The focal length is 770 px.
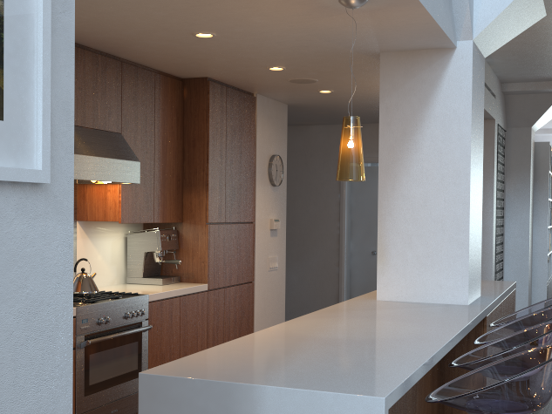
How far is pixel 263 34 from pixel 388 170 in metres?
1.22

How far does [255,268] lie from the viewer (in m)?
6.98

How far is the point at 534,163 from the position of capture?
33.8 feet

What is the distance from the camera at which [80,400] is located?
15.1 feet

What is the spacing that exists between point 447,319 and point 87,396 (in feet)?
7.22

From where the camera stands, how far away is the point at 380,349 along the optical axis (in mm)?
3256

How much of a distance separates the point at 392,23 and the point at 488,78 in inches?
158

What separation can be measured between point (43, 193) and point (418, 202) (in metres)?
3.99

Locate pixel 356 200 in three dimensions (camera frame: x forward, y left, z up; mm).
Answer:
(10062, -1046, 90)

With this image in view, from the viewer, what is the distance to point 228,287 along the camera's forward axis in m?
6.53

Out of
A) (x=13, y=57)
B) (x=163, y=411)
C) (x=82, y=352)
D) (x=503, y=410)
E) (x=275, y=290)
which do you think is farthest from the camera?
(x=275, y=290)

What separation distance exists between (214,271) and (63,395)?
495 cm

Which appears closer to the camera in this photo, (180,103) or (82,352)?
(82,352)

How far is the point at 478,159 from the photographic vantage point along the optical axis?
205 inches

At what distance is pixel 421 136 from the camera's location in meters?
5.02

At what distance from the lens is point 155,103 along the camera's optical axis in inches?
230

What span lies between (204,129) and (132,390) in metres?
2.14

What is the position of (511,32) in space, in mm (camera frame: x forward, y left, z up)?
(5390, -1637, 1211)

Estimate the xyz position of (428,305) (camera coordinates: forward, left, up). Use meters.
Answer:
(4.85, -0.96, -0.62)

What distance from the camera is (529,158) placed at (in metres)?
9.72

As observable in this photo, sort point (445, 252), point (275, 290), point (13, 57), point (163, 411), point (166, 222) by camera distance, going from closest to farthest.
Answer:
point (13, 57) → point (163, 411) → point (445, 252) → point (166, 222) → point (275, 290)

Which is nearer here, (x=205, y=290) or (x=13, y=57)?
(x=13, y=57)
